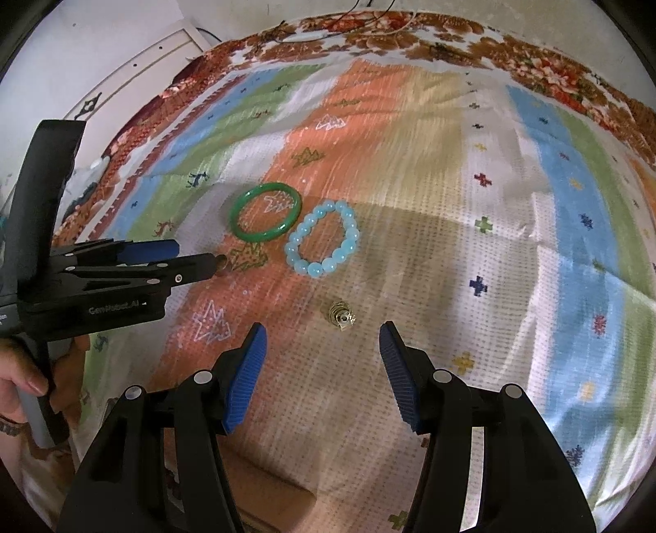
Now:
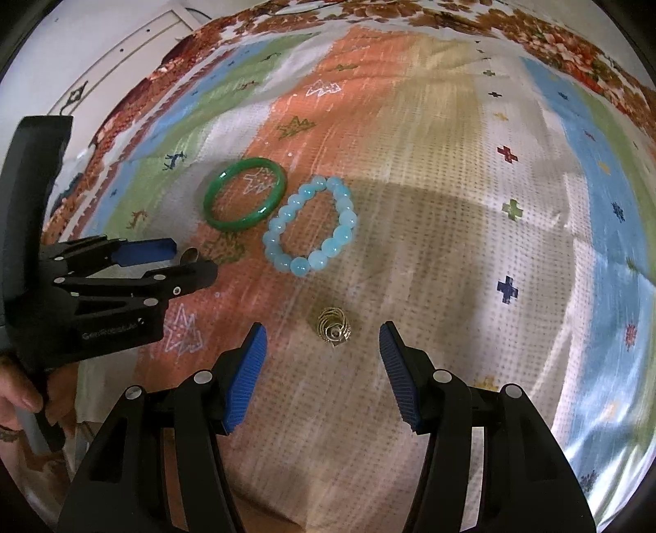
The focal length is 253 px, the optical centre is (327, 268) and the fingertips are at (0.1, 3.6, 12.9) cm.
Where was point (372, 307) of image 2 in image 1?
[371, 300]
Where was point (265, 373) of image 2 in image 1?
[286, 353]
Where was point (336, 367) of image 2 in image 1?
[343, 346]
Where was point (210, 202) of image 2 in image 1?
[235, 218]
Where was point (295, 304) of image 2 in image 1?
[311, 299]
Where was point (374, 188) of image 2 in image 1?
[373, 210]
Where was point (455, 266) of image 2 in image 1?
[436, 269]
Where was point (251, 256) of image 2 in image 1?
[273, 262]
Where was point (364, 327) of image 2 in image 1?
[365, 316]
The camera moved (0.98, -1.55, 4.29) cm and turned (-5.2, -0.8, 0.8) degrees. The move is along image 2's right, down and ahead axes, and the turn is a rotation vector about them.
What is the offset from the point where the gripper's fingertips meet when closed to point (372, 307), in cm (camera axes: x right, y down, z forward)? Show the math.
Match in image 1: (371, 300)
Lens distortion: small
With the camera's turn undone = (371, 300) rotated by (5.2, 0.8, -0.8) degrees = (375, 276)
Parallax in y = 276 - 307 = -31 px
Pixels from centre = 276 - 268 = 8 px
Depth = (focal length * move down - pixels from centre * move ahead) / parallax = (253 * (-1.55) - 8 * 4.29) / (-31) = (-392.15 - 34.32) / (-31) = -426.47 / (-31) = 13.8 cm
Right of the camera = (x - centre x) * depth / focal length = (372 - 327) * 13.8 / 253 = 2.5 cm
Down from the camera = (y - centre y) * depth / focal length = (307 - 268) * 13.8 / 253 = 2.1 cm
From the fingertips = (right, down, depth) - fingertips = (2.5, 2.1, 13.8) - (0.1, 3.6, 12.9) = (2.4, -1.5, 0.9) cm
Would closing now pinch that exact spot? maybe
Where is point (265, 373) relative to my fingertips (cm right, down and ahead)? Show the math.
Match in image 1: (286, 353)
Lens distortion: too large to triangulate
Depth by eye ≈ 13.3 cm
Right of the camera ≈ -3.5 cm
Down from the camera ≈ 6.0 cm
From the fingertips = (right, down, depth) - fingertips = (-3.5, 6.0, 13.3) - (0.1, 3.6, 12.9) = (-3.6, 2.4, 0.4) cm
Would closing now pinch that exact spot? no
